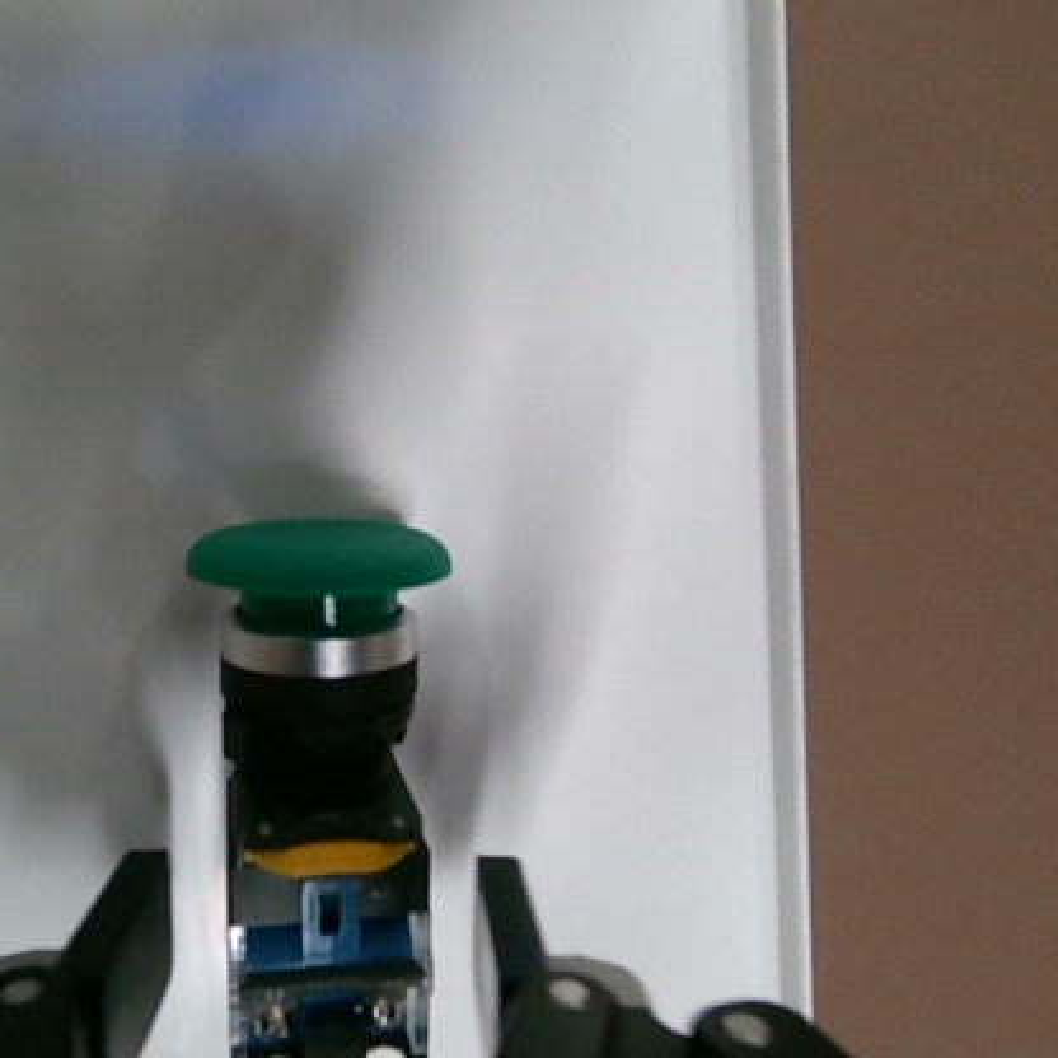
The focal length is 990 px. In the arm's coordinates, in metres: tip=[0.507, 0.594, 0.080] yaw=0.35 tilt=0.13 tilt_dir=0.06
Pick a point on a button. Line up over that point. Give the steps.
Button: pixel (319, 705)
Going straight down, the gripper lands at: (328, 911)
Error right in the image ≈ -0.002 m
Error up in the image ≈ 0.042 m
Image right, in the arm's axes = (cos(yaw), sin(yaw)) = (cos(0.35), sin(0.35)) = (0.939, 0.343)
Image up, in the arm's axes = (-sin(yaw), cos(yaw)) = (-0.343, 0.939)
Move = error right × image right + error up × image up = -0.002 × (0.939, 0.343) + 0.042 × (-0.343, 0.939) = (-0.016, 0.039) m
Goal = tip + move = (0.507, 0.594) + (-0.016, 0.039) = (0.491, 0.633) m
Distance to move = √((-0.016)² + 0.039²) = 0.042 m
Already lined up (within 0.02 m)? 0.042 ≥ 0.02, so no
